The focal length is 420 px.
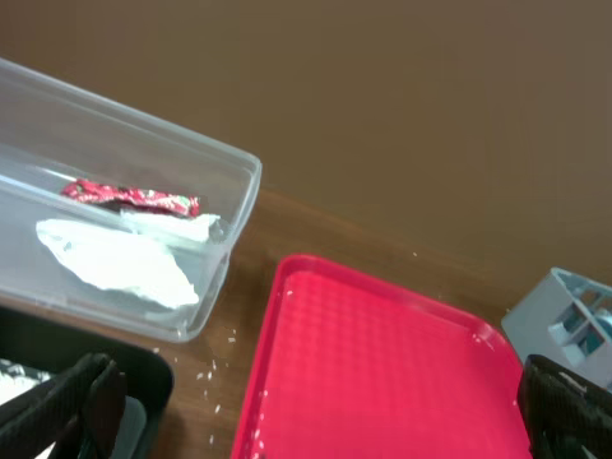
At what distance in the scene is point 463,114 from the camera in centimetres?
54.8

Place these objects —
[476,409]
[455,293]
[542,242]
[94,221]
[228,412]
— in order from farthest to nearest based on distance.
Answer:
[542,242], [455,293], [476,409], [228,412], [94,221]

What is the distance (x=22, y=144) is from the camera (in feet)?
1.446

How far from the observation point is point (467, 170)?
58.6 cm

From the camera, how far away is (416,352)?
0.434 meters

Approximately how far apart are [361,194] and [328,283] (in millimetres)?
187

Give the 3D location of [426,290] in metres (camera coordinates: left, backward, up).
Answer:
(-0.164, -0.555, -0.082)

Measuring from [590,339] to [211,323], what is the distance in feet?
1.299

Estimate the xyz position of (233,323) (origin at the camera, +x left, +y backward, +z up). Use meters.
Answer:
(0.065, -0.379, -0.085)

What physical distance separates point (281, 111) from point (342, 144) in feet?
0.312

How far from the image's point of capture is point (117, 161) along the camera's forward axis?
1.455 feet

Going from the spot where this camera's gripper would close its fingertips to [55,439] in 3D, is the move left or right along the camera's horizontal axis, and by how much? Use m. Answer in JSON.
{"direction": "left", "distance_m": 0.048}

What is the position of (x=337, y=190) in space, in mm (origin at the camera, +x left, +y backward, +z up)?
(-47, -612, 57)

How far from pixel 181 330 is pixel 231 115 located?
32.8cm

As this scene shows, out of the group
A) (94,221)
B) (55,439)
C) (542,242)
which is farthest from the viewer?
(542,242)

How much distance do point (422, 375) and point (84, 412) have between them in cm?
38.0

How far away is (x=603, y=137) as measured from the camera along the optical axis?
551 mm

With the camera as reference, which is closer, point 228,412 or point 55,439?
point 55,439

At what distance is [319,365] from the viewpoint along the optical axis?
372 mm

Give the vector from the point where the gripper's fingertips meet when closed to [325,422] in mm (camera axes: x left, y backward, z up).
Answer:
(-13, -229, -118)

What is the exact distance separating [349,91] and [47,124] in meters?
0.349

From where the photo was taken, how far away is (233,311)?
0.391 m

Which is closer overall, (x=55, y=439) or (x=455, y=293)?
(x=55, y=439)

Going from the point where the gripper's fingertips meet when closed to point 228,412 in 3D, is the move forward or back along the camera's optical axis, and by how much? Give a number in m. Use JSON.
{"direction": "forward", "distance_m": 0.210}

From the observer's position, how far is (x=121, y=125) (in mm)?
424

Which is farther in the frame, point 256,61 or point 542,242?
point 542,242

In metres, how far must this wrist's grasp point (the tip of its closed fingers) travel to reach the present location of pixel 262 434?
0.234
